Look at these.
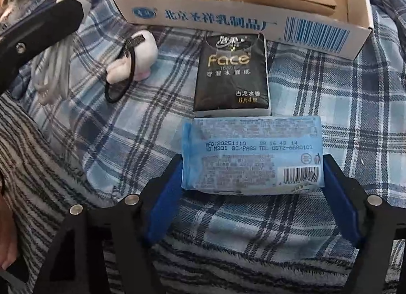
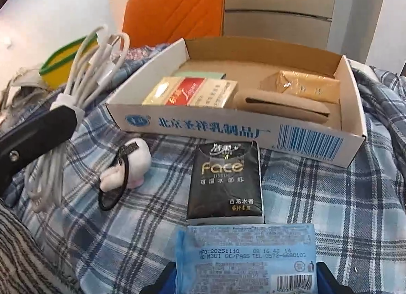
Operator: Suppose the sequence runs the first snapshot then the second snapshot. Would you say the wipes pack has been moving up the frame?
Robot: no
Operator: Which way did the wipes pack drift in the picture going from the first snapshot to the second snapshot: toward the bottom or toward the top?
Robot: toward the bottom
